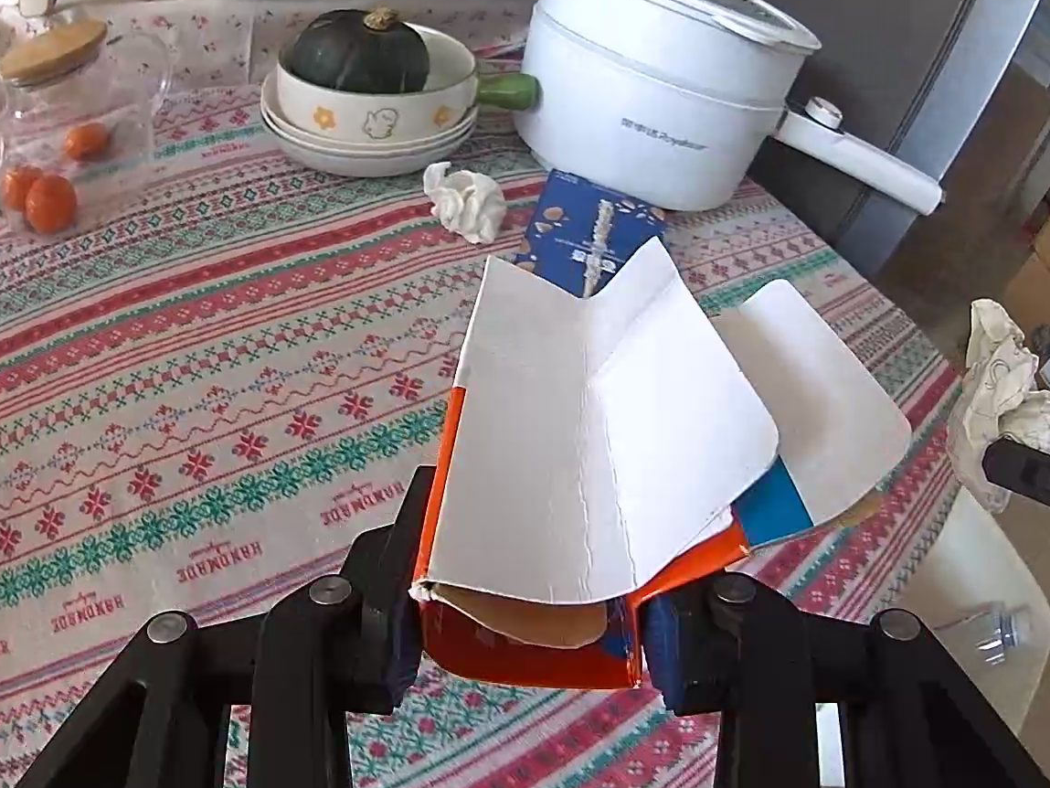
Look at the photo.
Q: In camera depth, does carrying the tissue wad to the opened carton at pixel (609, 455) take it farther from the lens or closer to the lens?
A: closer
Q: Please say whether the tissue wad is too wide for gripper fingers that open to 1 inch.
A: yes
Q: For moving the tissue wad to the opened carton at pixel (609, 455), state the direction in the image: up or down.
A: down
